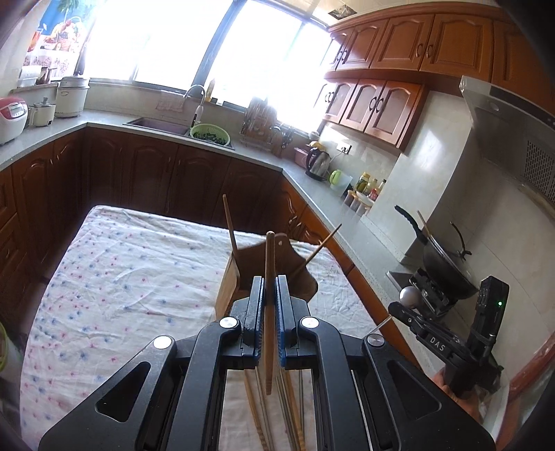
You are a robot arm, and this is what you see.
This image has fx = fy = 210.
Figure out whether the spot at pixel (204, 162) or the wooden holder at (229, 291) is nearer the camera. The wooden holder at (229, 291) is in front.
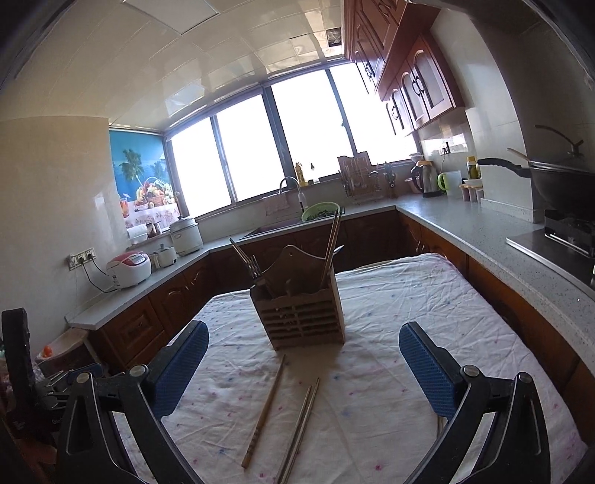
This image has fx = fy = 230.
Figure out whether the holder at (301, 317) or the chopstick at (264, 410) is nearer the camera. The chopstick is in front.
